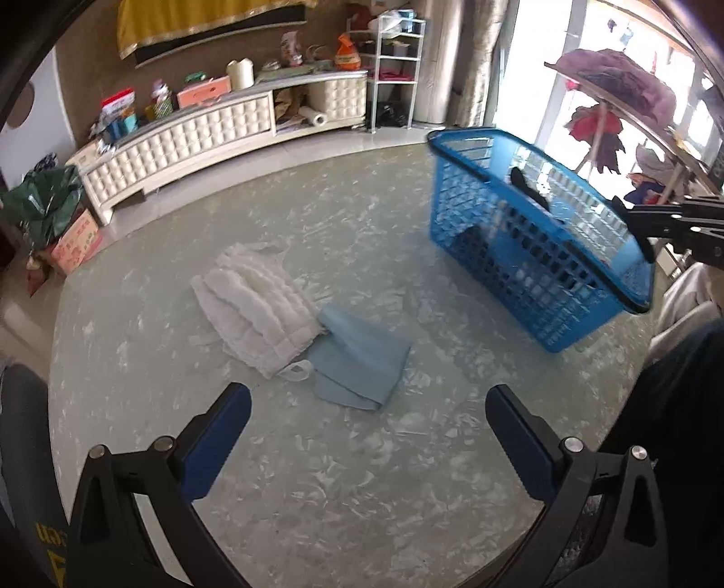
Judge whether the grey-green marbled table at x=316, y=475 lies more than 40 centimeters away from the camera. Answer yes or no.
no
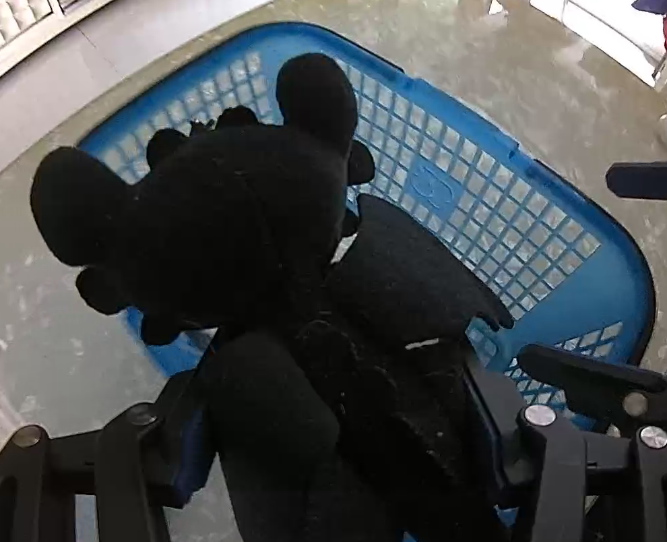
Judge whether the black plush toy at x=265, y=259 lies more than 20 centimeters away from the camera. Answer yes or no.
no
